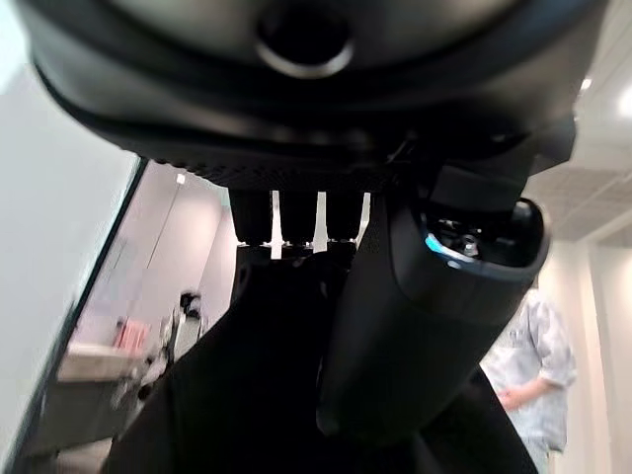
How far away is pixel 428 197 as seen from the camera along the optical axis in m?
0.060

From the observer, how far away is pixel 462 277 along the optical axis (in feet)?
0.183

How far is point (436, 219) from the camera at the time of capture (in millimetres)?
60

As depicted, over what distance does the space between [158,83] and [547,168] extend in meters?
0.076

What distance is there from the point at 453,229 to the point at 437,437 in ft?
0.172

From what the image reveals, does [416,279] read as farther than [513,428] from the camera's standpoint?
No

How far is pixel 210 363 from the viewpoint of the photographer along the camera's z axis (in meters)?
0.077

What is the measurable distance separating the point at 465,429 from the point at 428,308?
0.039m

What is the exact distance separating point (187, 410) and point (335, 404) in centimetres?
3.4

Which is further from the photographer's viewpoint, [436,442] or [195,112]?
[436,442]

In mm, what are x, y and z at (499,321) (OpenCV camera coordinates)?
(34, 15, 61)

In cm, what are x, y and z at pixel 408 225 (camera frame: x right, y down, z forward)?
(1.6, -0.5, 6.0)

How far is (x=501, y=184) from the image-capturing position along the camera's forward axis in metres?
0.057

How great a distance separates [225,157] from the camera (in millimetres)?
63

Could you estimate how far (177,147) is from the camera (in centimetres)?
5.9

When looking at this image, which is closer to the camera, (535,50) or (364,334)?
(535,50)

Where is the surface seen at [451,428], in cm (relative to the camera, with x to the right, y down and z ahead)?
(3.0, 4.5, 7.5)

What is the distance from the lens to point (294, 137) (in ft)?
0.183

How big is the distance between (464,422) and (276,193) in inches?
4.08

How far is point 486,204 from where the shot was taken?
6.0 cm

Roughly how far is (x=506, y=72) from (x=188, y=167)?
6.6cm
